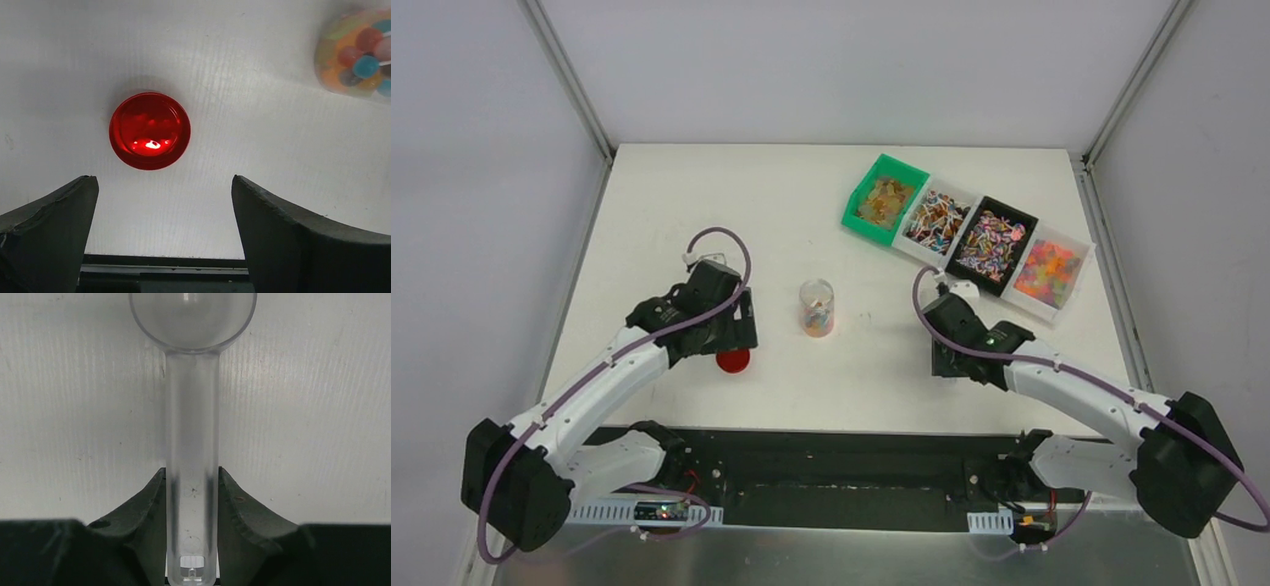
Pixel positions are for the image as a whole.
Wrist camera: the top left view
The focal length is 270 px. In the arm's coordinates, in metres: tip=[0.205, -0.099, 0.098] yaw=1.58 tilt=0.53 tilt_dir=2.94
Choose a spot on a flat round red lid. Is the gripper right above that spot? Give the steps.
Flat round red lid: pixel (149, 130)
Spot straight below the gripper: (152, 137)
Gap right in the image ≈ -0.002 m
Gap up in the image ≈ 0.007 m
Image right, in the arm's axes = (cos(yaw), sin(yaw)) = (cos(1.58), sin(1.58)) = (-0.009, 1.000)
Image up, in the arm's axes = (-sin(yaw), cos(yaw)) = (-1.000, -0.009)
Move = gap right × image right + gap up × image up = -0.002 × (-0.009, 1.000) + 0.007 × (-1.000, -0.009) = (-0.007, -0.002) m
Goal = tip + move = (0.205, -0.099) + (-0.007, -0.002) = (0.198, -0.101) m
Distance to move = √((-0.007)² + (-0.002)²) = 0.007 m
Lined up (within 0.02 m)? 0.007 < 0.02, so yes
